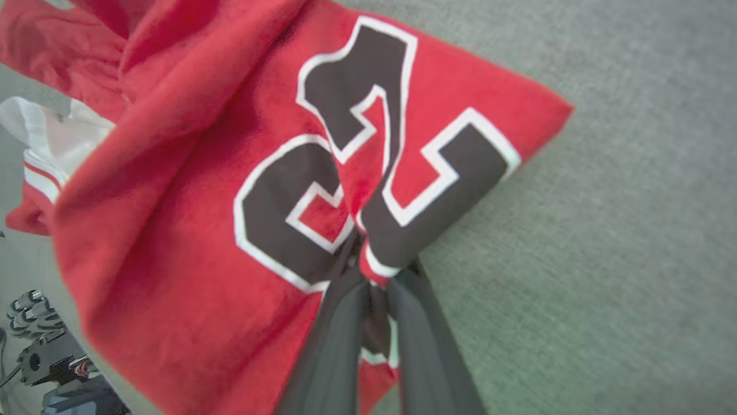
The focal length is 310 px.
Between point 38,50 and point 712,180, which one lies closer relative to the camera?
point 712,180

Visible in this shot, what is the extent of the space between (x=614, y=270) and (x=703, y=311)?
2.9cm

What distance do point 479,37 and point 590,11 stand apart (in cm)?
4.2

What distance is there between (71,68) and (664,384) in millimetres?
265

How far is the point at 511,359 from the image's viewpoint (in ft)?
0.333

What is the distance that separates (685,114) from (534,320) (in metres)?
0.088

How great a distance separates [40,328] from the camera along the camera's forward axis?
1.366ft

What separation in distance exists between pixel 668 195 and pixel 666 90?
0.038 metres

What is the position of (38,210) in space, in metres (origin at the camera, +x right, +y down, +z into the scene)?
(-0.176, 0.001, 0.159)

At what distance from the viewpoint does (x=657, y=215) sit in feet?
0.316

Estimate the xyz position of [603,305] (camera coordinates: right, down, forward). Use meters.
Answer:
(0.077, 0.032, 0.096)

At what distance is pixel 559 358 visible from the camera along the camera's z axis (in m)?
0.098

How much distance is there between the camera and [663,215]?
9.6cm

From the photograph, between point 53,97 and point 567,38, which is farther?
point 53,97

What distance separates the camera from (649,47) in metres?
0.105

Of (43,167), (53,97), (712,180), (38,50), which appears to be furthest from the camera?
(53,97)

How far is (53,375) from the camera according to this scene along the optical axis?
16.38 inches

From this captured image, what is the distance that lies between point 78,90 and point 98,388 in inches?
18.61

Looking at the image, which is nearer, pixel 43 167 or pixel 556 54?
pixel 556 54

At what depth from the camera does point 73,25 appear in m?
0.133

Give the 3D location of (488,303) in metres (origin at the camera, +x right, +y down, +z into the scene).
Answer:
(0.042, 0.033, 0.105)

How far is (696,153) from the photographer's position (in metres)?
0.096

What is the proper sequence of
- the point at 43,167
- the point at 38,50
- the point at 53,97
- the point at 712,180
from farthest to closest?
the point at 53,97
the point at 43,167
the point at 38,50
the point at 712,180
